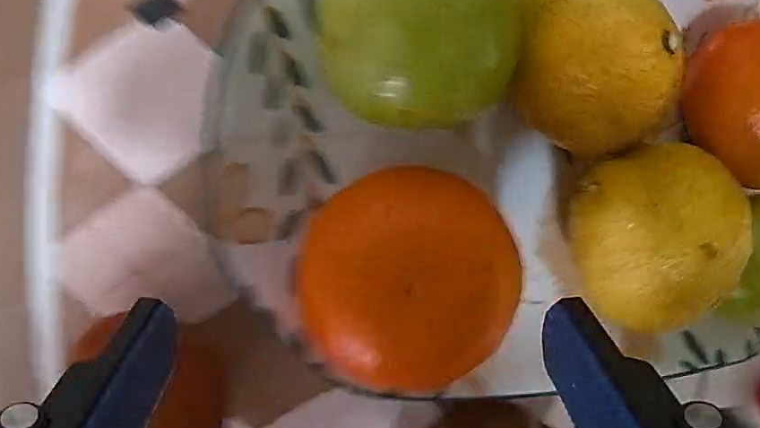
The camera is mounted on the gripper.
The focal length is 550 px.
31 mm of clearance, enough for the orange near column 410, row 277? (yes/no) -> no
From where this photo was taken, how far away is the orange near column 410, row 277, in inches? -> 5.2 in
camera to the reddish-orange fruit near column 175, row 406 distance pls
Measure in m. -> 0.137 m
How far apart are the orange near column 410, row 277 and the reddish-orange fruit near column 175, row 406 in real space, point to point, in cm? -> 7.6 cm
